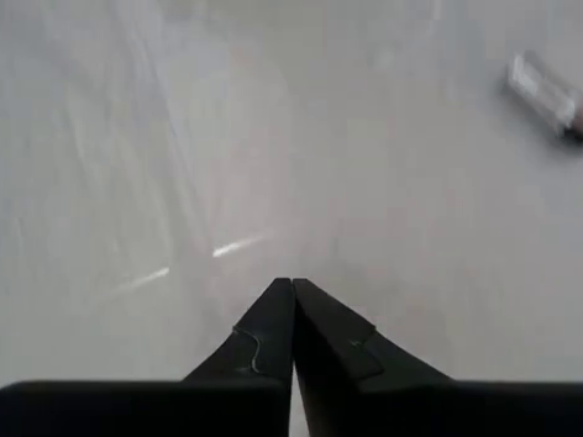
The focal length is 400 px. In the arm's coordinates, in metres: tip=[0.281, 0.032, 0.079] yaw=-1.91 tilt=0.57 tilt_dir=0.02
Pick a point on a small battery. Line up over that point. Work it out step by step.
Small battery: pixel (576, 119)
Spot straight below the gripper: (313, 292)
Error right in the image ≈ 0.115 m
Error up in the image ≈ 0.074 m
Image right, in the arm's axes = (cos(yaw), sin(yaw)) = (cos(-1.91), sin(-1.91)) = (-0.333, -0.943)
Image up, in the arm's axes = (-sin(yaw), cos(yaw)) = (0.943, -0.333)
Move = error right × image right + error up × image up = 0.115 × (-0.333, -0.943) + 0.074 × (0.943, -0.333) = (0.031, -0.133) m
Goal = tip + move = (0.281, 0.032) + (0.031, -0.133) = (0.312, -0.101) m
Distance to move = √(0.031² + (-0.133)²) = 0.137 m
Lined up already (within 0.02 m)? 0.137 ≥ 0.02, so no
